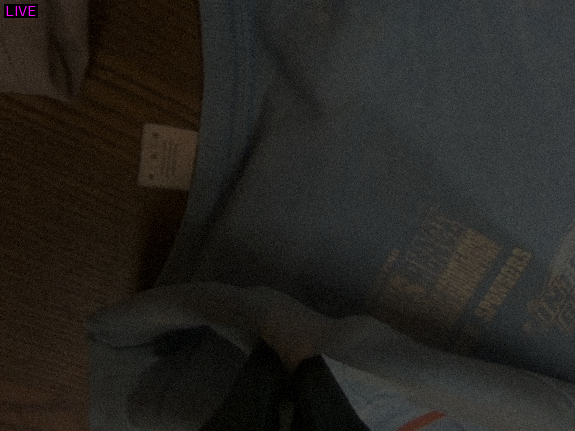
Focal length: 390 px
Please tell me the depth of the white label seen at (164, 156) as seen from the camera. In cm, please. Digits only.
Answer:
16.8
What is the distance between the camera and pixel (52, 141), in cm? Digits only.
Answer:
16.1
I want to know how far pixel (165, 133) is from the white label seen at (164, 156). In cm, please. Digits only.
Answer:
1.0
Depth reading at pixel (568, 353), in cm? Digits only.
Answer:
23.4
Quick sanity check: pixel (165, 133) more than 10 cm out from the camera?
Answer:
Yes
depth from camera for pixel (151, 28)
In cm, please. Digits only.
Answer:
15.5
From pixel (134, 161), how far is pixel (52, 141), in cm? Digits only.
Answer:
3.3
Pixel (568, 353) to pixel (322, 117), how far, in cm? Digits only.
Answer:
21.0
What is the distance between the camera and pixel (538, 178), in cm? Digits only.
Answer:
19.9
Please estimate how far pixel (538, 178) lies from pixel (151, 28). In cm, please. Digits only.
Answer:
19.7
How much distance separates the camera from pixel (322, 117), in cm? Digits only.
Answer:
17.4
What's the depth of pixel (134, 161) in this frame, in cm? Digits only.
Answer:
16.8
